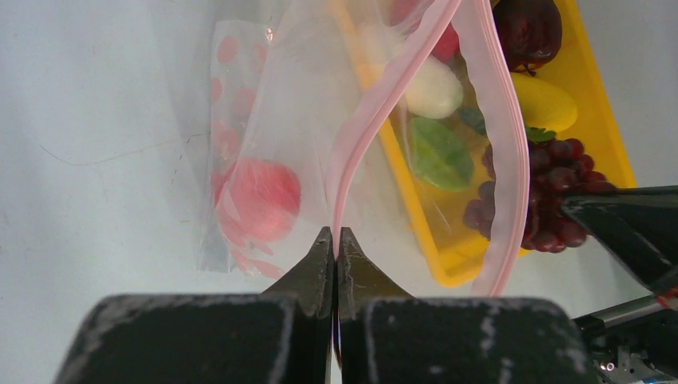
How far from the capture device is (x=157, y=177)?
352mm

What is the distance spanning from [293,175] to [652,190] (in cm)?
29.6

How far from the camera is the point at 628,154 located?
0.44m

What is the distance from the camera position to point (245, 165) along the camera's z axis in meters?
0.35

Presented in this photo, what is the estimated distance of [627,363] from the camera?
1.401ft

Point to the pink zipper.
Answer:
(335,200)

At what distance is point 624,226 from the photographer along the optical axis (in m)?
0.24

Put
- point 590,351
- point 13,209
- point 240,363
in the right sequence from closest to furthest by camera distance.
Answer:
point 240,363 → point 13,209 → point 590,351

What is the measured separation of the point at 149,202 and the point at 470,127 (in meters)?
0.34

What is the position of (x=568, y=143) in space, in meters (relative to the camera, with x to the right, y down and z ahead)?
(0.194, -0.042, 0.291)

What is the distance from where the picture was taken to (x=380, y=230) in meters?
0.39

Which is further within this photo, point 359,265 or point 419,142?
point 419,142

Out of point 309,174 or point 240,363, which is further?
point 309,174

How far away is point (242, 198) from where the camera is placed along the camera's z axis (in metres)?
0.34

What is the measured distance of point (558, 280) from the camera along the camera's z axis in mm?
426

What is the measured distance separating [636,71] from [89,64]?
0.64m

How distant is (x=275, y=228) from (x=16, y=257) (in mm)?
252

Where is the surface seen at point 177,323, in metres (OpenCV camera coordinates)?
(-0.016, 0.013, 0.033)
